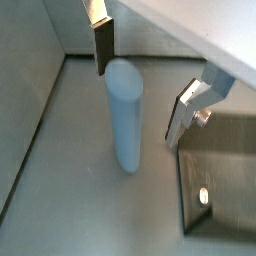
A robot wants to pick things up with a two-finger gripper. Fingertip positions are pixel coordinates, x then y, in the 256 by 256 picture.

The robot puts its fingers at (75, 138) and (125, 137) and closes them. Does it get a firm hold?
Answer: No

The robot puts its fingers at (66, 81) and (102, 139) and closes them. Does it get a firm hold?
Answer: No

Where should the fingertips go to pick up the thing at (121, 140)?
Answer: [[98, 114], [150, 103]]

